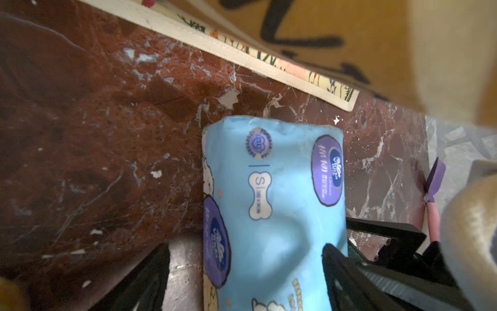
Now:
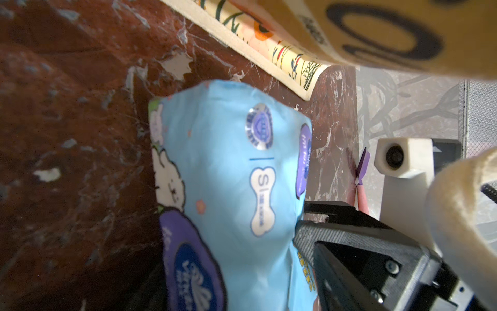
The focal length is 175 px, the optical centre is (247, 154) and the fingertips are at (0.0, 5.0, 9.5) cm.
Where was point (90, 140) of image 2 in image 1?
[177, 153]
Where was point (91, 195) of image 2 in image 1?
[176, 188]
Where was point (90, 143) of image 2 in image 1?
[176, 156]
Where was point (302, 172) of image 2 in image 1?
[325, 180]
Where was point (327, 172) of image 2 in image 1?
[378, 184]
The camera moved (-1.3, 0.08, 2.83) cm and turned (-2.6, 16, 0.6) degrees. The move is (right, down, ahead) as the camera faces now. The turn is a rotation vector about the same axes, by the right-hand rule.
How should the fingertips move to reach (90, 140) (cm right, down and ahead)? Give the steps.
Match in image 1: (177, 153)
Lens distortion: small
Corrected for the turn = (177, 153) rotated by (2.6, -16, -0.6) degrees = (111, 145)
Parallax in x = 111 - 90 = 21 px
Pixels from centre = 111 - 247 = -136 px
Depth = (focal length * move right - pixels from centre * move ahead) / parallax = (175 * (-1.3) - (-136) * 2.83) / 21 = (-227.5 - (-384.88)) / 21 = 157.38 / 21 = 7.5 cm
Right of the camera = (x - centre x) * depth / focal length = (90 - 247) * 7.5 / 175 = -6.7 cm
Down from the camera = (y - centre y) * depth / focal length = (140 - 154) * 7.5 / 175 = -0.6 cm
Offset = (right, down, depth) - fingertips = (-6.7, -0.6, 7.5) - (0.0, 5.0, 9.5) = (-6.7, -5.6, -2.0) cm
Between the fingers? no
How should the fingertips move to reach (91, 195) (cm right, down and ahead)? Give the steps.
Match in image 1: (176, 188)
Lens distortion: small
Corrected for the turn = (176, 188) rotated by (2.6, -16, -0.6) degrees = (111, 186)
Parallax in x = 111 - 91 = 20 px
Pixels from centre = 111 - 247 = -136 px
Depth = (focal length * move right - pixels from centre * move ahead) / parallax = (175 * (-1.3) - (-136) * 2.83) / 20 = (-227.5 - (-384.88)) / 20 = 157.38 / 20 = 7.9 cm
Right of the camera = (x - centre x) * depth / focal length = (91 - 247) * 7.9 / 175 = -7.0 cm
Down from the camera = (y - centre y) * depth / focal length = (195 - 154) * 7.9 / 175 = 1.9 cm
Offset = (right, down, depth) - fingertips = (-7.0, 1.9, 7.9) - (0.0, 5.0, 9.5) = (-7.0, -3.1, -1.6) cm
Between the fingers? no
